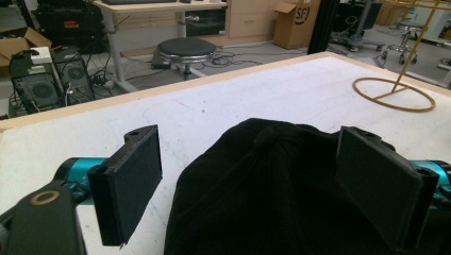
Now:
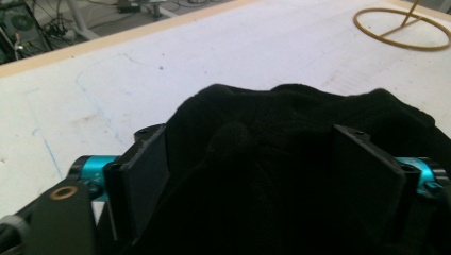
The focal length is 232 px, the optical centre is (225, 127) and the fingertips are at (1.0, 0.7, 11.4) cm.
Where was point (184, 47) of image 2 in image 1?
[219, 97]
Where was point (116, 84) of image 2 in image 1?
[171, 119]
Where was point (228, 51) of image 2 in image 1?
[252, 102]
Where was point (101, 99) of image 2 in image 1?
[161, 128]
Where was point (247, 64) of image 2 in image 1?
[267, 112]
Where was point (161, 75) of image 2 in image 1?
[203, 116]
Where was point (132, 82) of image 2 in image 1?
[182, 119]
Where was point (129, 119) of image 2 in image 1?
[182, 143]
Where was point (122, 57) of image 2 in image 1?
[174, 102]
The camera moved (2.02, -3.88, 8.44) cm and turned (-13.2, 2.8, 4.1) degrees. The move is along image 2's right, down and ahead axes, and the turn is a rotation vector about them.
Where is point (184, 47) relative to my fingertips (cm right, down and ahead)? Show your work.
Match in image 1: (219, 97)
Lens distortion: small
With the camera's turn undone = (219, 97) rotated by (13.2, -2.8, -4.1) degrees = (203, 41)
Disparity in x = 203 − 184 = 19 px
Pixels from centre = 203 − 225 = -22 px
Depth = (focal length × move right − pixels from centre × move ahead) / disparity = (232 × 2.02 − (-22) × 8.44) / 19 = (468.64 − (-185.68)) / 19 = 654.32 / 19 = 34.4 cm
Right of the camera = (x − centre x) × depth / focal length = (184 − 225) × 34.4 / 232 = -6.1 cm
Down from the camera = (y − centre y) × depth / focal length = (47 − 127) × 34.4 / 232 = -11.9 cm
From the fingertips = (right, down, depth) − fingertips = (-6.1, -11.9, 34.4) − (1.0, 0.7, 11.4) = (-7.1, -12.6, 23.0) cm
Would closing now pinch that exact spot? no
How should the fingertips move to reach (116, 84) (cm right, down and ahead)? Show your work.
Match in image 1: (171, 119)
Lens distortion: small
With the camera's turn undone = (171, 119) rotated by (13.2, -2.8, -4.1) degrees = (154, 68)
Disparity in x = 154 − 116 = 38 px
Pixels from centre = 154 − 225 = -71 px
Depth = (focal length × move right − pixels from centre × move ahead) / disparity = (232 × 2.02 − (-71) × 8.44) / 38 = (468.64 − (-599.24)) / 38 = 1067.88 / 38 = 28.1 cm
Right of the camera ≈ -13.4 cm
Down from the camera ≈ -5.3 cm
From the fingertips = (right, down, depth) − fingertips = (-13.4, -5.3, 28.1) − (1.0, 0.7, 11.4) = (-14.4, -6.0, 16.7) cm
Would closing now pinch that exact spot? no
